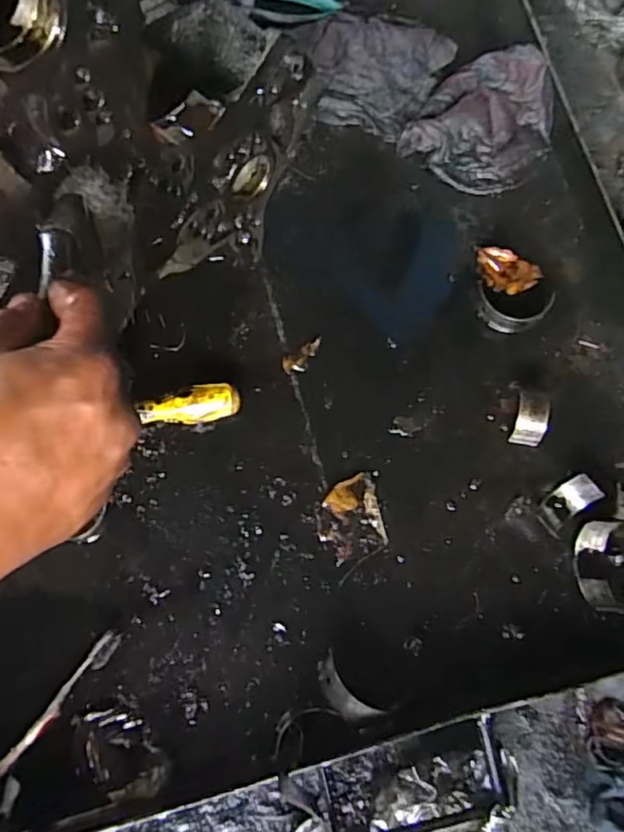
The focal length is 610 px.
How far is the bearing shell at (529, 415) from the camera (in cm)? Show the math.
Edge pixels: (538, 391), (525, 446)
Actual size ~ 5.0 cm
Size in the image = sqrt((538 - 525)**2 + (446 - 391)**2) = 57 px
Distance = focal length * actual size / size in the image = 610 * 5.0 / 57 = 53.5 cm
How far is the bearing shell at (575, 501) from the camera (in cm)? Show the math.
Edge pixels: (542, 524), (593, 481)
Actual size ~ 5.7 cm
Size in the image = sqrt((593 - 542)**2 + (524 - 481)**2) = 67 px
Distance = focal length * actual size / size in the image = 610 * 5.7 / 67 = 51.9 cm
